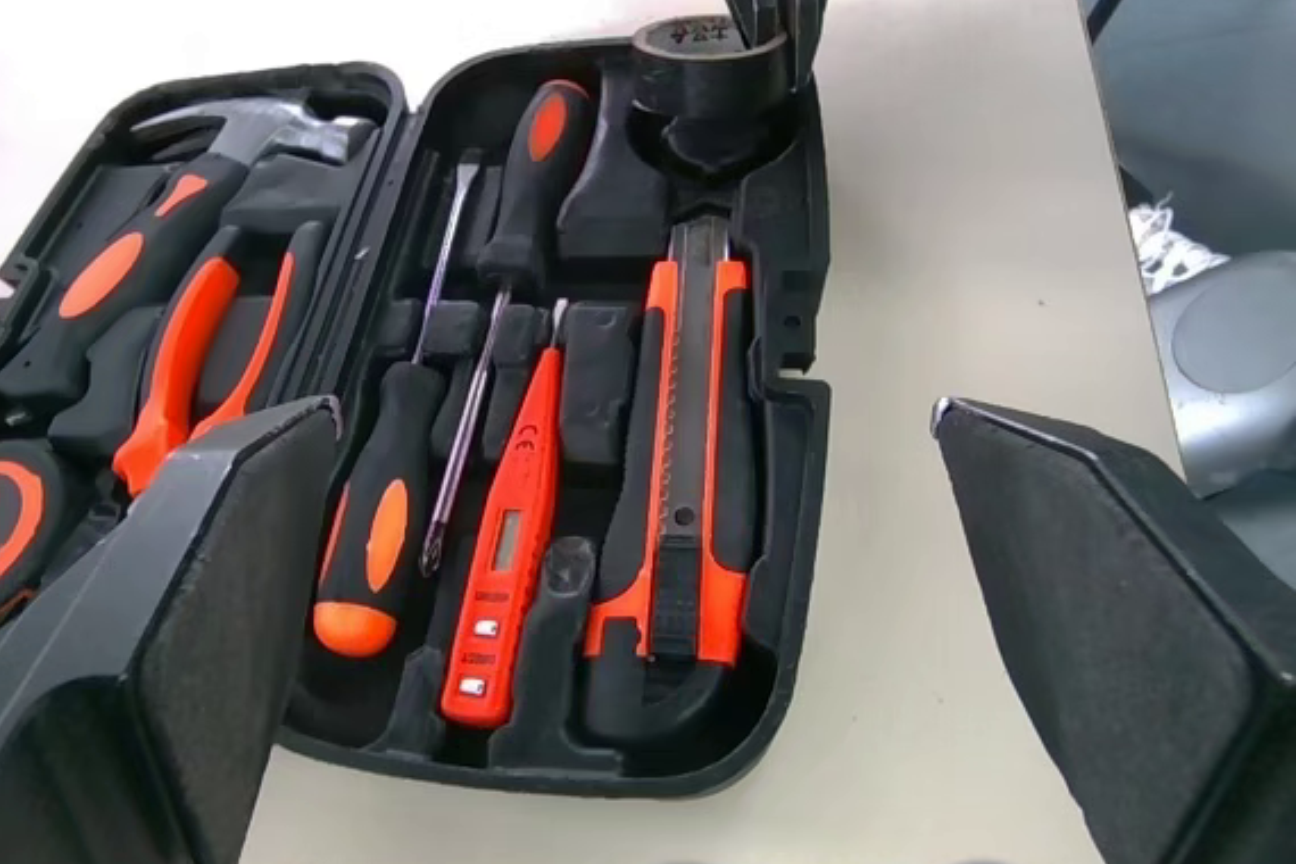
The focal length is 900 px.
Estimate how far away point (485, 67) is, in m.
0.332
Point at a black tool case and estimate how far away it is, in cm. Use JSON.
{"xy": [364, 710], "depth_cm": 22.1}
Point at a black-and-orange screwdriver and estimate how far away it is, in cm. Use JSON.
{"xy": [514, 528], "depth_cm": 23.4}
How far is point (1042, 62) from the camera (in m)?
0.309
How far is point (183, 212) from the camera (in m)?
0.321
